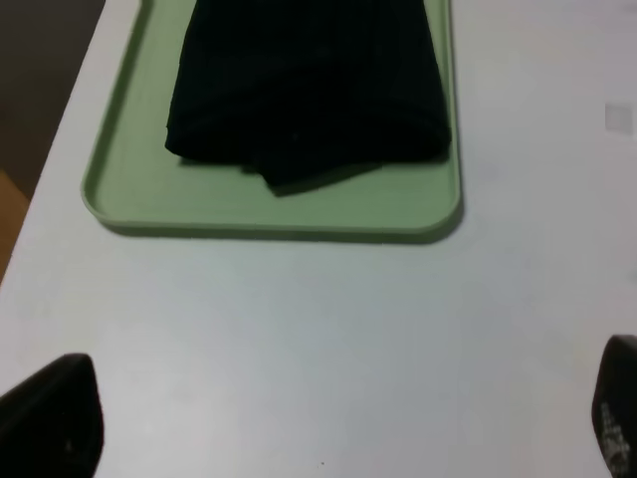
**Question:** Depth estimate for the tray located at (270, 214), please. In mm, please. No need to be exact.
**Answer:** 422 mm

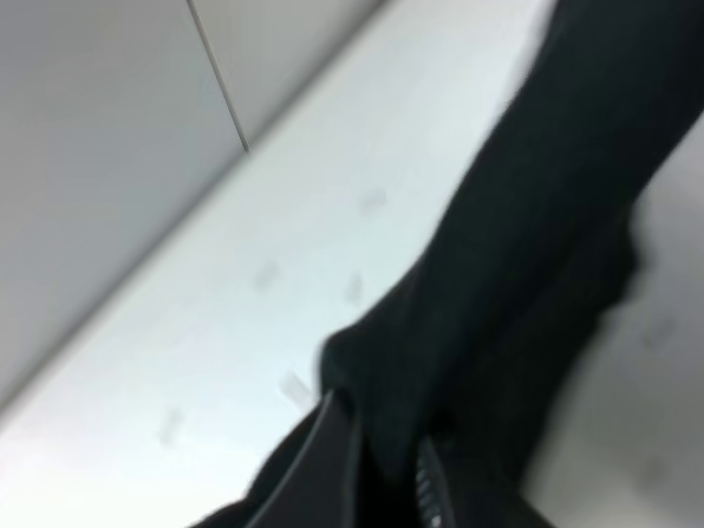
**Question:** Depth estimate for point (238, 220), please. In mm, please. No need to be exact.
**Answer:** 746 mm

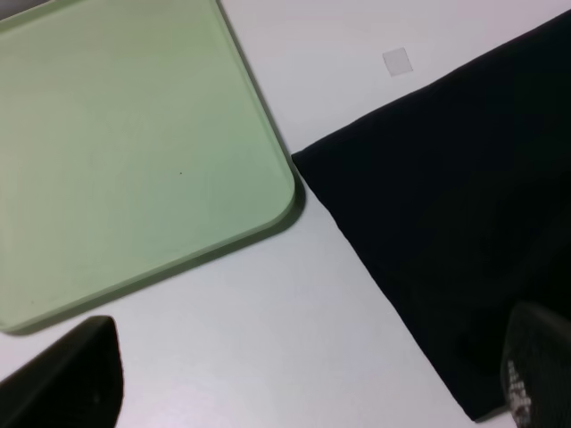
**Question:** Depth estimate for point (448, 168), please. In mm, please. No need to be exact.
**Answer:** 408 mm

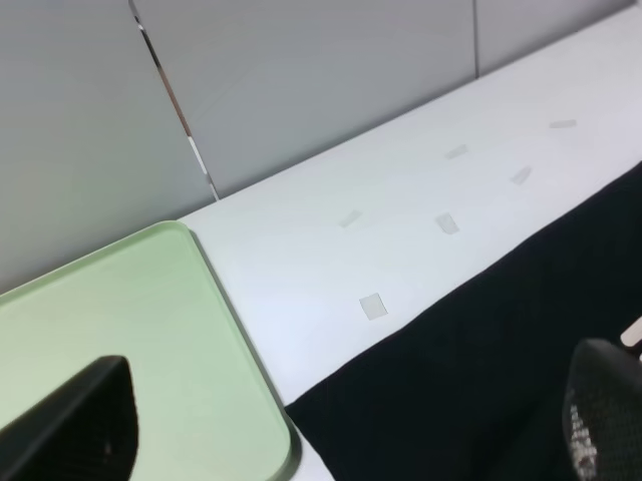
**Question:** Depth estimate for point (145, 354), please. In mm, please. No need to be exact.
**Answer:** 600 mm

